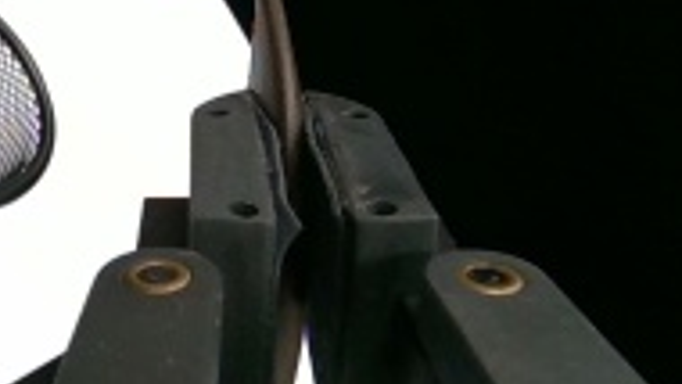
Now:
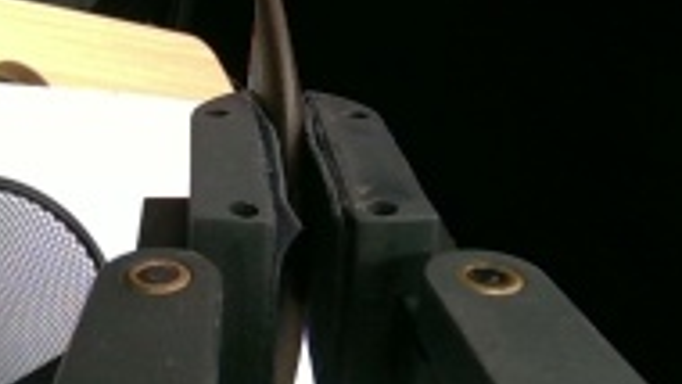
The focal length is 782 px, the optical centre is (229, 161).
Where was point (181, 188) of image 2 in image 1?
[117, 39]
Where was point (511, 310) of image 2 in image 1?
on the gripper
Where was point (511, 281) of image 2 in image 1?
on the gripper
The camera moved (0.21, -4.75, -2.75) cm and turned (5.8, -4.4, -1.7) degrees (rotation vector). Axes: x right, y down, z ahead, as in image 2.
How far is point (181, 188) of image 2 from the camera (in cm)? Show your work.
Match in image 1: (117, 39)
Lens distortion: small
With the camera's turn undone = (117, 39) rotated by (-5.8, 4.4, 1.7) degrees = (181, 117)
Shift in y = 117 - 188 = -71 px
Pixels from centre = 117 - 161 = -44 px
Depth = (focal length · move down - pixels from centre · move ahead) / shift = (782 · (-4.75) - (-44) · (-2.75)) / (-71) = (-3714.5 - 121) / (-71) = -3835.5 / (-71) = 54.0 cm
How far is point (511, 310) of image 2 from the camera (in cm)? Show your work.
Match in image 1: it moves with the camera, so can't triangulate
Depth ≈ 6.9 cm
